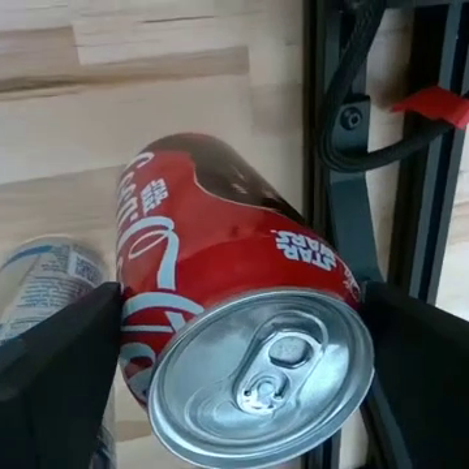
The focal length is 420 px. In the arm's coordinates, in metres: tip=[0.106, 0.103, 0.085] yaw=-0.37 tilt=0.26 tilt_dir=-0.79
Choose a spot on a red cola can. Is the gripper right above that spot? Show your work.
Red cola can: pixel (214, 262)
Spot straight below the gripper: (251, 303)
Gap right in the picture ≈ -0.013 m
Gap up in the picture ≈ 0.020 m
Picture right, in the arm's axes = (cos(yaw), sin(yaw)) = (cos(-0.37), sin(-0.37)) = (0.932, -0.362)
Picture up, in the arm's axes = (-sin(yaw), cos(yaw)) = (0.362, 0.932)
Move = gap right × picture right + gap up × picture up = -0.013 × (0.932, -0.362) + 0.020 × (0.362, 0.932) = (-0.005, 0.023) m
Target = tip + move = (0.106, 0.103) + (-0.005, 0.023) = (0.101, 0.126) m
Length of the move = √((-0.005)² + 0.023²) = 0.024 m
Lined up (within 0.02 m)? 0.024 ≥ 0.02, so no
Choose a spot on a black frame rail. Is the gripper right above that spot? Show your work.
Black frame rail: pixel (344, 196)
Spot straight below the gripper: (251, 303)
Gap right in the picture ≈ 0.067 m
Gap up in the picture ≈ -0.005 m (measured parallel to the ground, though from here the point appears above the landing spot)
Picture right, in the arm's axes = (cos(yaw), sin(yaw)) = (cos(-0.37), sin(-0.37)) = (0.932, -0.362)
Picture up, in the arm's axes = (-sin(yaw), cos(yaw)) = (0.362, 0.932)
Move = gap right × picture right + gap up × picture up = 0.067 × (0.932, -0.362) + (-0.005) × (0.362, 0.932) = (0.061, -0.029) m
Target = tip + move = (0.106, 0.103) + (0.061, -0.029) = (0.167, 0.074) m
Length of the move = √(0.061² + (-0.029)²) = 0.068 m
Lined up (within 0.02 m)? 0.068 ≥ 0.02, so no
